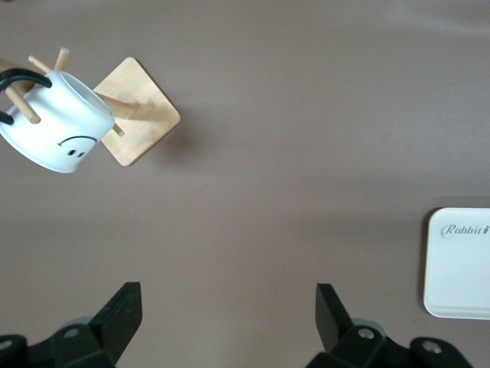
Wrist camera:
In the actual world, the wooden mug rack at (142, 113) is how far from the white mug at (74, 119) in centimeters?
approximately 29.4 cm
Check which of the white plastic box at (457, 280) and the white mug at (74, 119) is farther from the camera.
the white plastic box
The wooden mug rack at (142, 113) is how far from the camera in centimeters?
approximately 59.3 cm
